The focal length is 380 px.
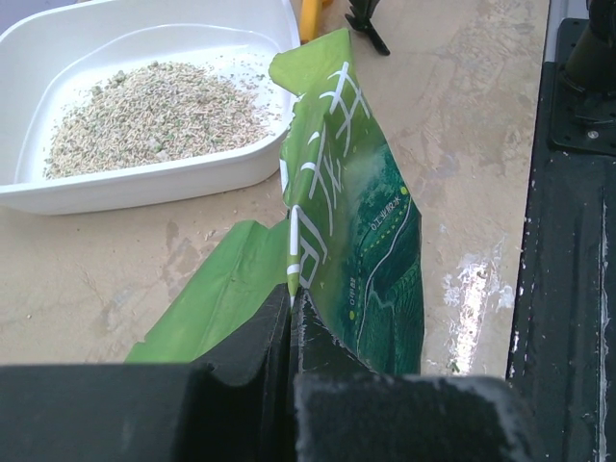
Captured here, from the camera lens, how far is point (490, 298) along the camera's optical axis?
1.048 ft

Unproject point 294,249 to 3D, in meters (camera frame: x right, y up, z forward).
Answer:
(-0.007, -0.006, 0.138)

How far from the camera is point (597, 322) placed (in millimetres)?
296

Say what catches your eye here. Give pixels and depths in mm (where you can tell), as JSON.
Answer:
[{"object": "white shallow plastic litter box", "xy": [136, 186], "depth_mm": 343}, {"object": "green glossy film pouch", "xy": [356, 221]}, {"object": "pale beige-grey granular litter", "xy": [155, 110], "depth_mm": 433}]

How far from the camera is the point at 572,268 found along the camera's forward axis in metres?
0.319

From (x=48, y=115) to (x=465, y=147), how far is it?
0.508 m

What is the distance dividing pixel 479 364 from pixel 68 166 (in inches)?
18.70

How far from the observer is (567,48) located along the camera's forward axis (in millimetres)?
431

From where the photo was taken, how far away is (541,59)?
438 millimetres

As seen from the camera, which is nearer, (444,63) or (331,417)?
(331,417)

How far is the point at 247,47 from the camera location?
0.490 metres

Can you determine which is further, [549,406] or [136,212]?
[136,212]

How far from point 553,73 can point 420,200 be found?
23.1 cm

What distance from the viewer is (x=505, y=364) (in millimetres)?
295

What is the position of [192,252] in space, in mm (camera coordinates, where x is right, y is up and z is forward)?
(-121, -18, 371)

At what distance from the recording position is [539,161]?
37.3 centimetres

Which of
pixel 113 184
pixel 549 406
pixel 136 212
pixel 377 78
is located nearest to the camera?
pixel 549 406

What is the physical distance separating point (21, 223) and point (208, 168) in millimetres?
248
